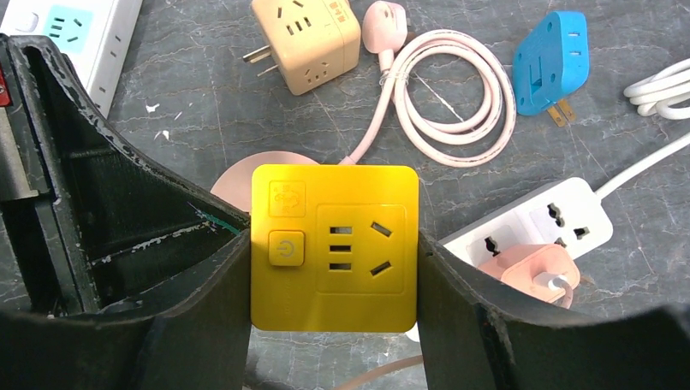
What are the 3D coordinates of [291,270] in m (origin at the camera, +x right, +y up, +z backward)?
(-0.019, -0.026, -0.129)

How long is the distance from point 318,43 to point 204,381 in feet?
0.685

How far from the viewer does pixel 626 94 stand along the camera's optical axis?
28.0 cm

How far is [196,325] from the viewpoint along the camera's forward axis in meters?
0.083

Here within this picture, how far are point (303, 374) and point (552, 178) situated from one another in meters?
0.237

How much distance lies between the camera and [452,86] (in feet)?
0.966

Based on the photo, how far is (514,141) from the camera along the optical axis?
0.949 ft

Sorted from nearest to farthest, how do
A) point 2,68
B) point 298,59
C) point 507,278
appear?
point 2,68 → point 507,278 → point 298,59

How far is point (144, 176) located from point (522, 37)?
300 millimetres

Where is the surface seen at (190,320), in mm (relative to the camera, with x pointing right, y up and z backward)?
(-34, -27, -80)

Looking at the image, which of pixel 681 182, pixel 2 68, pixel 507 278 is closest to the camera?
pixel 2 68

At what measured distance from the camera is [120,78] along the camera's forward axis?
0.958 ft

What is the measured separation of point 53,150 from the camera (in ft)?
0.380

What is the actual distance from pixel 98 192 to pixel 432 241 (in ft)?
0.397

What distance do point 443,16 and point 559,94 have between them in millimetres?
118

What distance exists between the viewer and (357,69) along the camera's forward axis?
0.968ft

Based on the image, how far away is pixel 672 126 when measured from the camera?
29.3 cm

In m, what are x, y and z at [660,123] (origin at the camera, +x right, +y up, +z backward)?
(0.248, 0.056, -0.293)

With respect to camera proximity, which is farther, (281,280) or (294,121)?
(294,121)

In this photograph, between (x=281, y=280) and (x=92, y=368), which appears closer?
(x=92, y=368)

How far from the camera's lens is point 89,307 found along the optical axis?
0.422ft

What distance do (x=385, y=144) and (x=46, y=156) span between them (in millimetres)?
215

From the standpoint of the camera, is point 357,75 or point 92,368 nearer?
point 92,368
